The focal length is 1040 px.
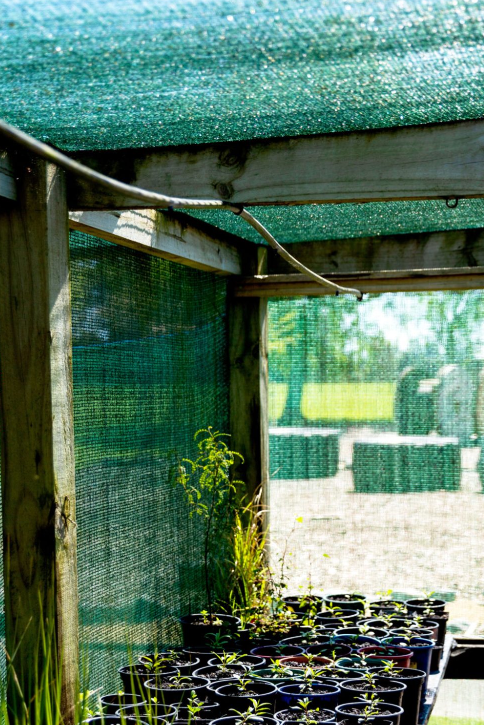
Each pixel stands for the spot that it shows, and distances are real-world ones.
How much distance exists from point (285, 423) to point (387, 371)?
0.48m

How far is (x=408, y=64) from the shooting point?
2.22m

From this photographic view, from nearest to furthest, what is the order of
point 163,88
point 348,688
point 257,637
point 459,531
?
point 163,88 < point 348,688 < point 257,637 < point 459,531

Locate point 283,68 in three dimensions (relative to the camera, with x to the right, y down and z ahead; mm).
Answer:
(88, -617, 2235)

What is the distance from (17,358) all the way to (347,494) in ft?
7.00

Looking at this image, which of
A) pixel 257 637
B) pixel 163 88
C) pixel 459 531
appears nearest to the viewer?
pixel 163 88

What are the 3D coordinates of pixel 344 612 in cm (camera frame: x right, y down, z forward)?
(40, 97, 396)

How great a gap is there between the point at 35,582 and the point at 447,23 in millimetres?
1542

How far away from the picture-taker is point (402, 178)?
264 cm

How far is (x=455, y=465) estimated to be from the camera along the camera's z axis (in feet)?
13.9

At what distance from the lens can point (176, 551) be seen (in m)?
3.64

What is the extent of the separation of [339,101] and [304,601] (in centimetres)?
217

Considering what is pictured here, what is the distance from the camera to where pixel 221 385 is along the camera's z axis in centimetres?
425

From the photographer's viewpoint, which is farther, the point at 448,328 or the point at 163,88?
the point at 448,328

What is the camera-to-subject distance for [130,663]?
2446 millimetres

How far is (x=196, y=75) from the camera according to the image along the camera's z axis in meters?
2.28

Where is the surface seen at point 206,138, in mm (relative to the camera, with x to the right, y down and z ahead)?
(-95, -597, 2836)

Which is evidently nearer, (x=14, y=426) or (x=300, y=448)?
(x=14, y=426)

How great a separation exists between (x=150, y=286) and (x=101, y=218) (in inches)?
25.0

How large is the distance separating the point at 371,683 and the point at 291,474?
5.21 ft

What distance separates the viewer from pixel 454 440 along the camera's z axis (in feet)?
13.9

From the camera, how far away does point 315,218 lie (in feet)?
12.9

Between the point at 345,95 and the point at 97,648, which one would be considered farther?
the point at 97,648
